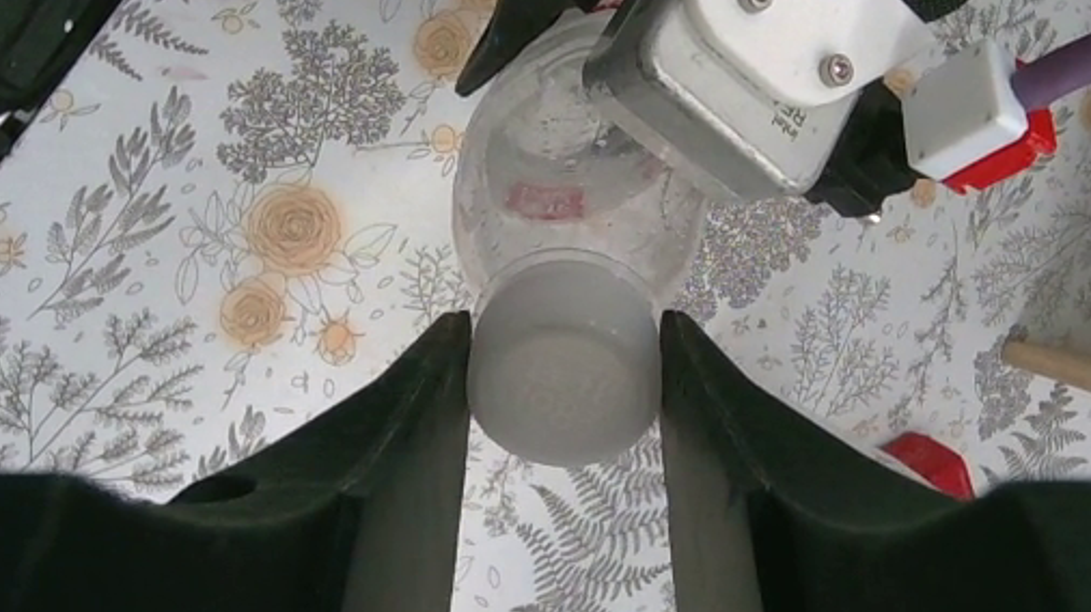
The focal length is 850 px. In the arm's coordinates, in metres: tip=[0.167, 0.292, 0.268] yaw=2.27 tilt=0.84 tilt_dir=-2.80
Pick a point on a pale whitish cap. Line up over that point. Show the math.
Pale whitish cap: at (565, 337)
Going straight down, the gripper lands at: (566, 331)
Offset right in the picture ≈ -0.007 m
Offset up in the picture ≈ 0.004 m
Picture right, in the arm's axes = (cos(yaw), sin(yaw)) = (cos(2.27), sin(2.27)) = (-0.644, 0.765)
Picture up, in the arm's axes = (-sin(yaw), cos(yaw)) = (-0.765, -0.644)
Move = offset right * picture right + offset up * picture up = -0.007 * (-0.644, 0.765) + 0.004 * (-0.765, -0.644) = (0.001, -0.008) m
Target = tip + move = (0.167, 0.292) + (0.001, -0.008) = (0.168, 0.284) m
Length of the move = sqrt(0.001^2 + (-0.008)^2) = 0.008 m
Lined up before moving (within 0.02 m)? 0.008 < 0.02, so yes
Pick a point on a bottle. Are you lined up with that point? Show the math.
Bottle: at (576, 229)
Going straight down, the gripper lands at: (566, 331)
Offset right in the picture ≈ 0.007 m
Offset up in the picture ≈ 0.016 m
Picture right, in the arm's axes = (cos(yaw), sin(yaw)) = (cos(2.27), sin(2.27)) = (-0.644, 0.765)
Picture up, in the arm's axes = (-sin(yaw), cos(yaw)) = (-0.765, -0.644)
Move = offset right * picture right + offset up * picture up = 0.007 * (-0.644, 0.765) + 0.016 * (-0.765, -0.644) = (-0.017, -0.005) m
Target = tip + move = (0.167, 0.292) + (-0.017, -0.005) = (0.150, 0.287) m
Length of the move = sqrt((-0.017)^2 + (-0.005)^2) = 0.018 m
Lined up (within 0.02 m)? 0.018 < 0.02, so yes
